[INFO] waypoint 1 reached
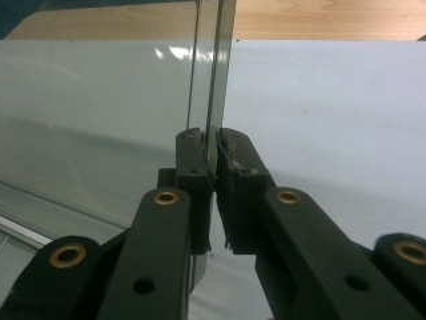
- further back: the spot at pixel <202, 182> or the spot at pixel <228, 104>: spot at pixel <228, 104>
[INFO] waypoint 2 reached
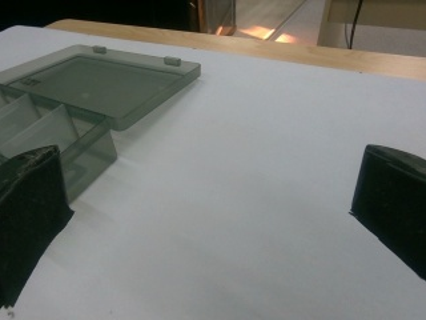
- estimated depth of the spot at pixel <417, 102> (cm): 27
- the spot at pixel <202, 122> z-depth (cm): 27
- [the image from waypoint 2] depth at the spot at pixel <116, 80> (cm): 34
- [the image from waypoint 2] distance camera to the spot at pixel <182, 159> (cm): 23
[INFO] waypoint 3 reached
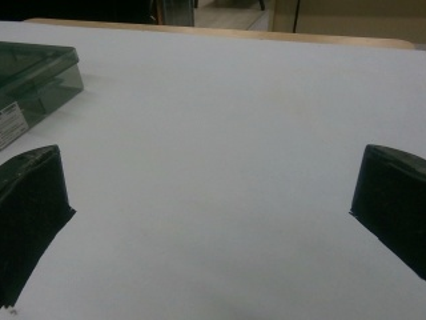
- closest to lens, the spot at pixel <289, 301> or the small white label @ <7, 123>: spot at pixel <289, 301>
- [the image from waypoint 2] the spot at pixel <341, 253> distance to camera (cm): 17
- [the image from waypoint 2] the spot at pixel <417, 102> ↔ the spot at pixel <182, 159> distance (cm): 21
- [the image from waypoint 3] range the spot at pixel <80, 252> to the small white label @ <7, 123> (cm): 16
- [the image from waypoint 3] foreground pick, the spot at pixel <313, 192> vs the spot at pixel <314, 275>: spot at pixel <314, 275>
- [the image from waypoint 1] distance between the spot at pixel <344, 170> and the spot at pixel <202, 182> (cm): 11
